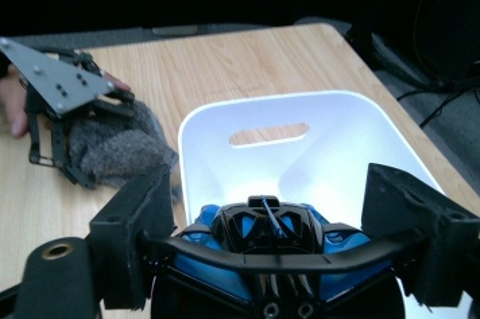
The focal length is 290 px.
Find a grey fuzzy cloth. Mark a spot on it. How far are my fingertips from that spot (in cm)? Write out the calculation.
Where the fingertips would meet: pixel (265, 178), depth ≈ 11.2 cm
Grey fuzzy cloth: pixel (117, 146), depth ≈ 31.9 cm
Ahead = object depth - fingertip depth = 31.9 - 11.2 = 20.7 cm
Right of the fingertips ≈ -14.4 cm
Down from the fingertips ≈ -2.3 cm
Total distance = √(ahead² + right² + down²) = √(20.7² + (-14.4)² + (-2.3)²) = 25.3 cm
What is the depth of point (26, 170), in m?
0.357
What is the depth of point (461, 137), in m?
1.411
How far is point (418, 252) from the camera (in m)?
0.073
